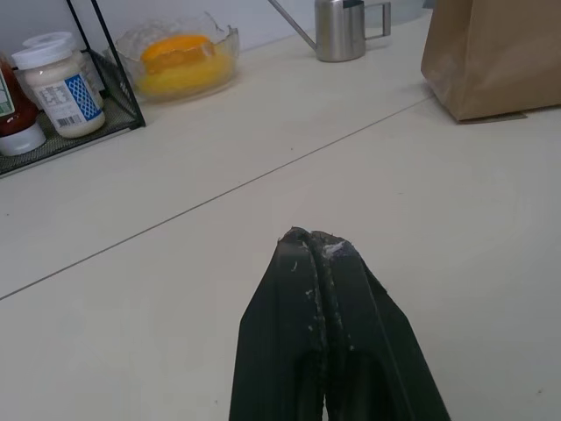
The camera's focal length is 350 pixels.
<question>Does the point at (x=504, y=107) lie farther from the camera than the point at (x=53, y=66)? Reply YES or NO.</question>
<answer>NO</answer>
<question>How far is the point at (x=230, y=200) from me, looking through this camera?</question>
<answer>around 10.8 inches</answer>
<question>How far away from the viewer does the point at (x=202, y=26) sit?</question>
<answer>around 21.8 inches</answer>
<question>the depth at the point at (x=52, y=114)?</question>
<answer>around 16.2 inches</answer>
<question>Please report the distance between the lens and the point at (x=38, y=275).</question>
<answer>around 9.5 inches</answer>
